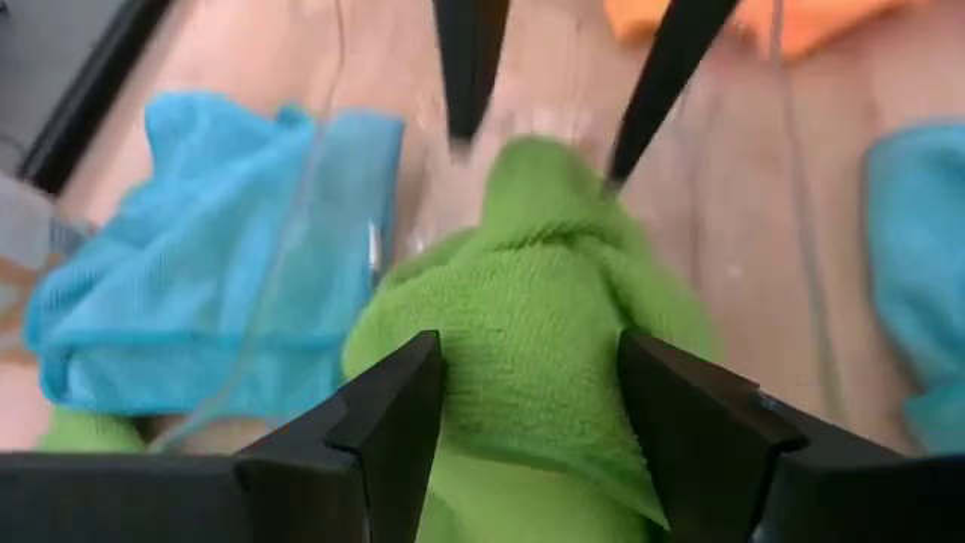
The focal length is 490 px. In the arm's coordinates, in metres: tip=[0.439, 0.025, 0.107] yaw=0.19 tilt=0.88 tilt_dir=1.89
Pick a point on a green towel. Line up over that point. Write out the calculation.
Green towel: pixel (526, 302)
Spot straight below the gripper: (531, 361)
Gap right in the picture ≈ 0.000 m
Gap up in the picture ≈ 0.012 m
Picture right, in the arm's axes = (cos(yaw), sin(yaw)) = (cos(0.19), sin(0.19)) = (0.982, 0.189)
Picture up, in the arm's axes = (-sin(yaw), cos(yaw)) = (-0.189, 0.982)
Move = gap right · picture right + gap up · picture up = 0.000 · (0.982, 0.189) + 0.012 · (-0.189, 0.982) = (-0.002, 0.012) m
Goal = tip + move = (0.439, 0.025) + (-0.002, 0.012) = (0.437, 0.037) m
Distance to move = √((-0.002)² + 0.012²) = 0.012 m
Lined up already (within 0.02 m)? 0.012 < 0.02, so yes
